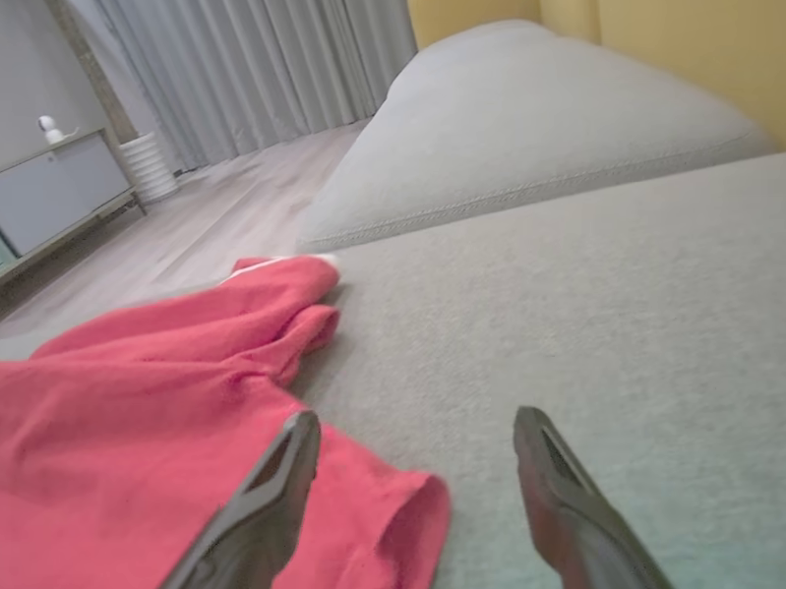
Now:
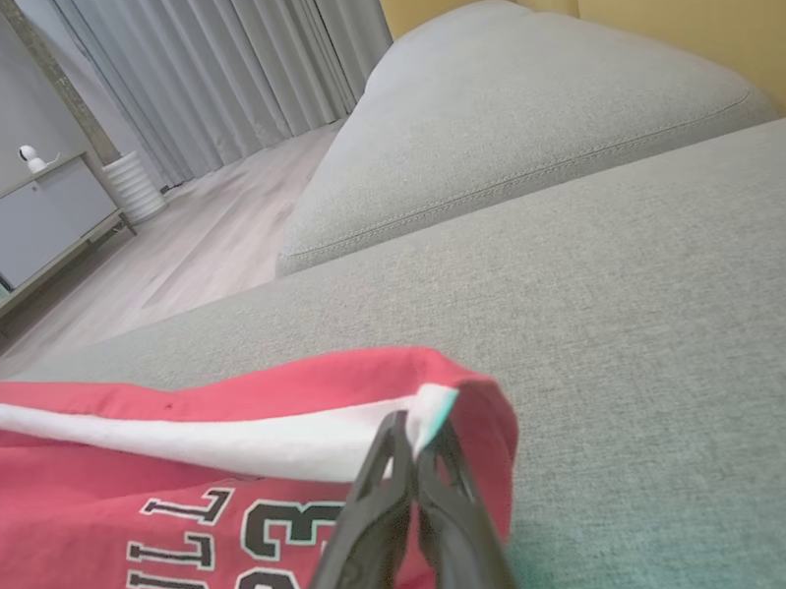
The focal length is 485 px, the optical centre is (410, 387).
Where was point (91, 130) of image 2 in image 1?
[112, 107]
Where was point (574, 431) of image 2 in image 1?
[570, 388]
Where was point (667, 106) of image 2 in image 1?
[675, 135]
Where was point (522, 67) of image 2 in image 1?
[544, 87]
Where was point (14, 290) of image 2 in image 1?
[21, 257]
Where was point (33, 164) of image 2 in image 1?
[51, 135]
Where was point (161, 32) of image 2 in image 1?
[190, 19]
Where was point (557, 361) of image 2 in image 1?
[559, 334]
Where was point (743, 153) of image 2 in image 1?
[736, 180]
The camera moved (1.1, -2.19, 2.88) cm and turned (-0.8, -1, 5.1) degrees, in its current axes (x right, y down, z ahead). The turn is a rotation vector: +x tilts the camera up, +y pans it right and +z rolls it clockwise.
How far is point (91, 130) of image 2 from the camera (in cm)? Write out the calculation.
Match in image 1: (112, 107)
Lens distortion: small
Corrected for the turn = (112, 107) rotated by (0.8, 1, -5.1) degrees = (97, 128)
Disparity in x = 97 - 91 = 6 px, too small to triangulate
Depth by eye ≈ 283.2 cm
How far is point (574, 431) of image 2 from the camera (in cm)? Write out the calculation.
Match in image 1: (570, 388)
Lens distortion: small
Corrected for the turn = (570, 388) rotated by (0.8, 1, -5.1) degrees = (579, 367)
Disparity in y = 367 - 431 = -64 px
Pixels from centre = 367 - 387 = -20 px
Depth = (focal length × move down - pixels from centre × move ahead) / disparity = (485 × (-2.19) - (-20) × 2.88) / (-64) = (-1062.15 - (-57.6)) / (-64) = -1004.55 / (-64) = 15.7 cm
